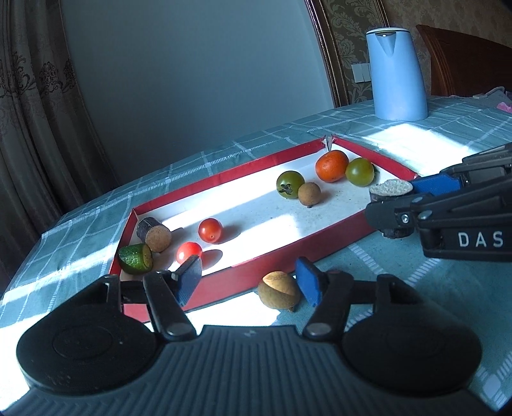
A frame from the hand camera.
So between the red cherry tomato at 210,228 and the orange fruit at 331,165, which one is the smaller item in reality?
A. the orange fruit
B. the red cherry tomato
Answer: B
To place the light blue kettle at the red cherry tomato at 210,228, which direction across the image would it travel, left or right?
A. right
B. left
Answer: B
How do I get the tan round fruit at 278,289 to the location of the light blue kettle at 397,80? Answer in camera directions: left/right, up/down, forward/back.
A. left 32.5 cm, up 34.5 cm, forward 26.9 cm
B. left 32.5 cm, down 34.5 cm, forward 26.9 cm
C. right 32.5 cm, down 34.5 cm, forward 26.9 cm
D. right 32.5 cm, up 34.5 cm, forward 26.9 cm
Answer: D
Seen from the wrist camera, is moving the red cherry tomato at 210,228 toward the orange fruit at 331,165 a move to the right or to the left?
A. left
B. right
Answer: B
